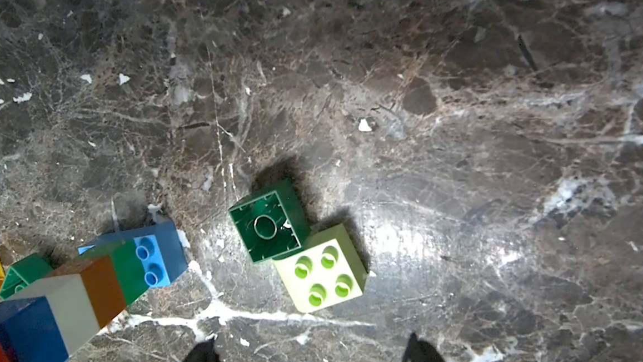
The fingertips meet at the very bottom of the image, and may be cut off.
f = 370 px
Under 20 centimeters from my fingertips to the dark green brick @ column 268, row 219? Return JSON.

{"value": true}

